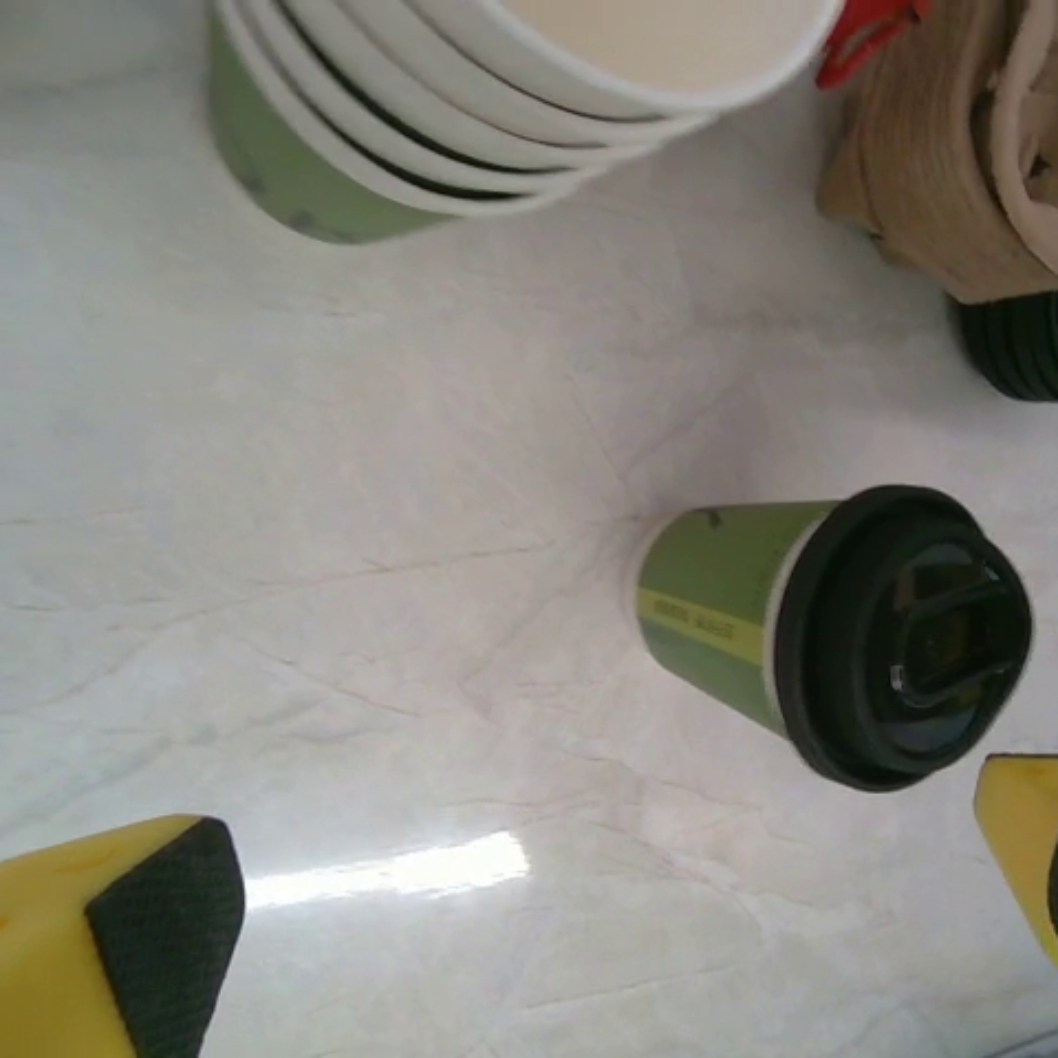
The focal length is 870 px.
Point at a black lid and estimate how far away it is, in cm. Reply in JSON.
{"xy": [907, 616], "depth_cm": 22.6}
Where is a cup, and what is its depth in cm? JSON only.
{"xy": [862, 622], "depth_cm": 22.2}
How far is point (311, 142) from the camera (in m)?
0.162
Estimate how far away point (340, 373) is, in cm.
26.4
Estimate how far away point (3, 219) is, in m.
0.217
